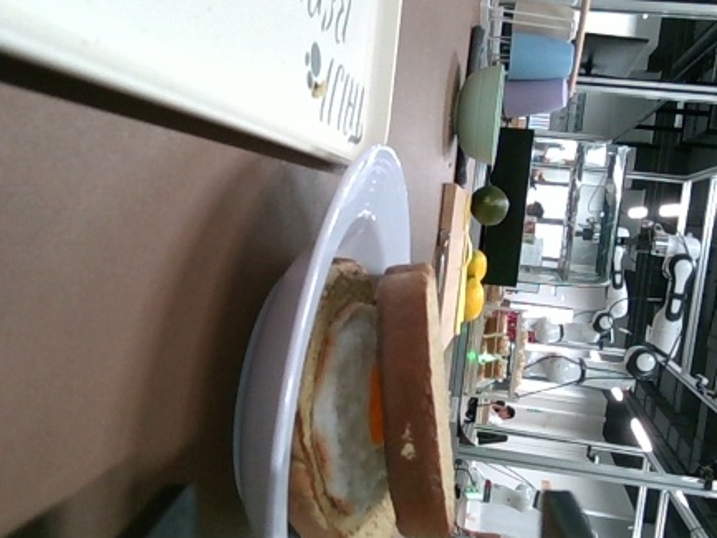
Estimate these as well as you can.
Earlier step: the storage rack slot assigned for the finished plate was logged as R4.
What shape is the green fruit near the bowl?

Round

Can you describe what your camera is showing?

A sideways view of a brown tabletop with an egg sandwich on a pale plate beside a cream tray, with fruit, a green bowl, cups and white robot arms in a busy workspace behind.

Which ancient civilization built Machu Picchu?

Machu Picchu was built by the Inca.

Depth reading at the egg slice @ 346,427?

25.1cm

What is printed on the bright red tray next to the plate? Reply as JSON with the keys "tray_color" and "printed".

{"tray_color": "cream, not bright red", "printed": "dark lettering and a small dark mark"}

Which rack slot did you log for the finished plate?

Slot R4

